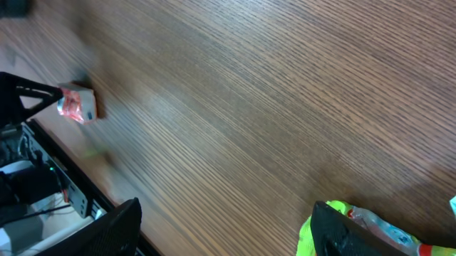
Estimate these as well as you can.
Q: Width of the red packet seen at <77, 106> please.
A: About 5.9 centimetres
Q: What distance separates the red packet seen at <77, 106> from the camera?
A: About 34.0 centimetres
